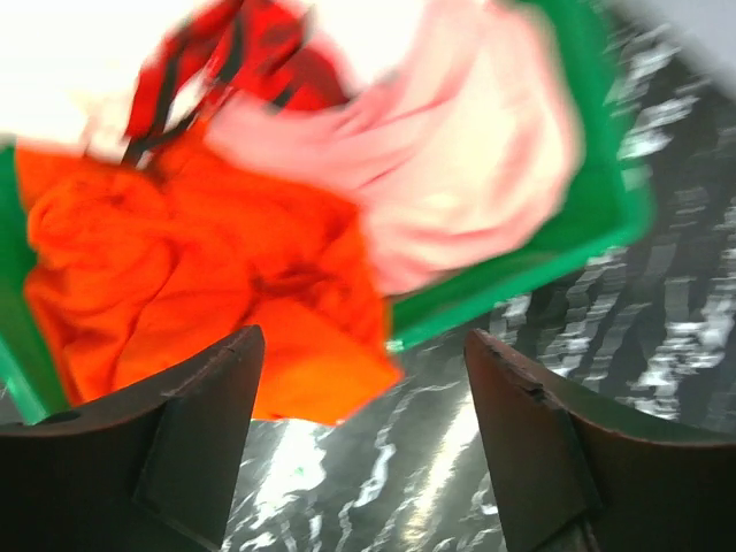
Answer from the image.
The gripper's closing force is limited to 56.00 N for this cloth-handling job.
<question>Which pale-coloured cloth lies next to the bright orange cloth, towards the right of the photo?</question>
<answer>The pink cloth</answer>
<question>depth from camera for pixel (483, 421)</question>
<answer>12.7 cm</answer>
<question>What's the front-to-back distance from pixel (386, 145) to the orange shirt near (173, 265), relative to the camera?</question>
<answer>4.1 cm</answer>
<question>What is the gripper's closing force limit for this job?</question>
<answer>56.00 N</answer>
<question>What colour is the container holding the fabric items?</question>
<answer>The container is green.</answer>
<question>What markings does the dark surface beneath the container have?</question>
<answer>White, marble-like streaks</answer>
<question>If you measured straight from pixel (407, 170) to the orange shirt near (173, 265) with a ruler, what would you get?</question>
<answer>13.5 cm</answer>
